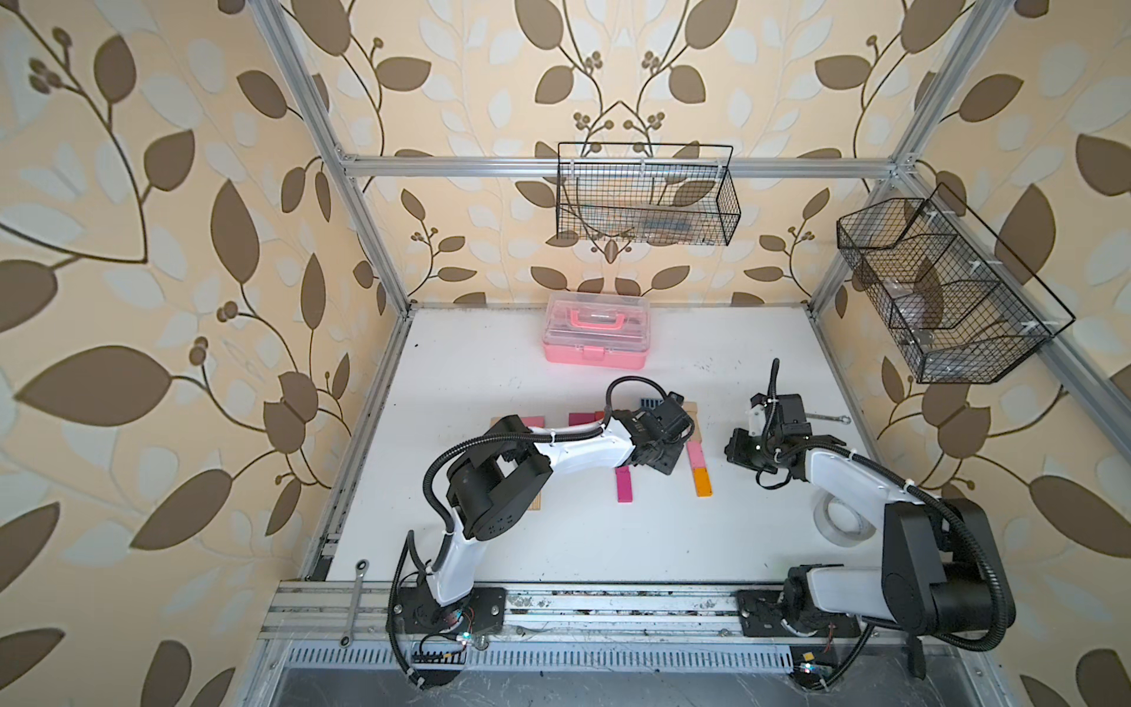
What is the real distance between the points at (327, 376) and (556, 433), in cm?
62.8
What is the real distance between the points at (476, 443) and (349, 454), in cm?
70.0
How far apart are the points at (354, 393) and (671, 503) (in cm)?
77.5
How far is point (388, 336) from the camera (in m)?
1.22
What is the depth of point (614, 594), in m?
0.78
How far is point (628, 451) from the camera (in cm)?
63.3
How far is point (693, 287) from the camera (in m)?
1.21
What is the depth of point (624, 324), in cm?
102.6
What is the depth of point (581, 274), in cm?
118.4
